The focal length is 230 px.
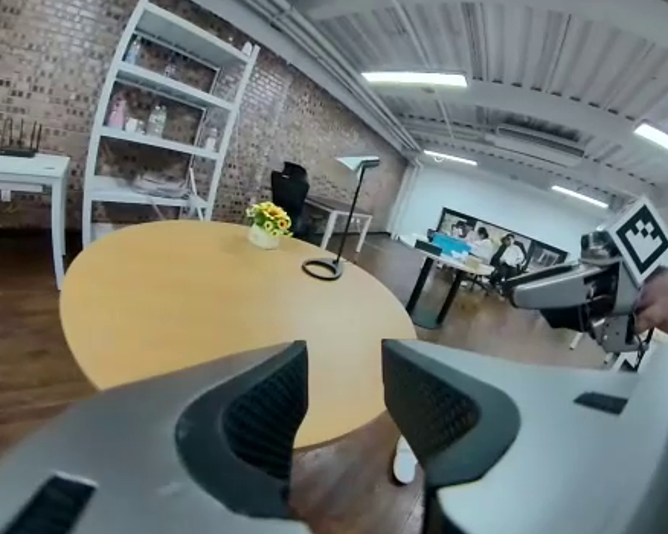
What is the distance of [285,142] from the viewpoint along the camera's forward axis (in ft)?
10.042

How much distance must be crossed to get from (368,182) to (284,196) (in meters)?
3.377

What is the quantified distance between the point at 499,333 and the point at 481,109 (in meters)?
3.684

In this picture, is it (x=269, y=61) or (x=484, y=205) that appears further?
(x=484, y=205)

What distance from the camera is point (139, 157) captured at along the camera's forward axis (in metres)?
1.758

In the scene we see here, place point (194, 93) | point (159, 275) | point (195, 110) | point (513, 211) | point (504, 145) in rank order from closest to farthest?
1. point (159, 275)
2. point (194, 93)
3. point (195, 110)
4. point (504, 145)
5. point (513, 211)

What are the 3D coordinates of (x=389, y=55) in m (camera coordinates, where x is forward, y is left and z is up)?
(2.523, -0.832, 3.136)

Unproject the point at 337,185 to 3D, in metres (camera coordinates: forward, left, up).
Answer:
(4.491, -0.074, 1.661)

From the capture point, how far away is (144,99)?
4.932ft

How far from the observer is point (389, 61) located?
269.3 centimetres

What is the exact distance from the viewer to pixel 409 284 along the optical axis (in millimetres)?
3587

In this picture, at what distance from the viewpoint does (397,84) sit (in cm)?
296.0

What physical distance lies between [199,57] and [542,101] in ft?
13.804

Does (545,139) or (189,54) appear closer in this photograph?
(189,54)

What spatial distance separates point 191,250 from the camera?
0.713 m

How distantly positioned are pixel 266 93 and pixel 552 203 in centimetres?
707.6

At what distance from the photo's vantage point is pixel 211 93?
1920 millimetres

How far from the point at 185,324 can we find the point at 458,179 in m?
6.876

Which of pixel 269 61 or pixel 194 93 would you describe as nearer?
pixel 194 93

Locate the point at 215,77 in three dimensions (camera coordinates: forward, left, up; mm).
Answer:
(1852, 1340, 2026)

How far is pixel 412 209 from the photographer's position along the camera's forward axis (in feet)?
21.041

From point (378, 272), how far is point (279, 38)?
372.7 cm

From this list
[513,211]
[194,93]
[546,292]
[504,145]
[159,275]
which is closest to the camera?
[546,292]
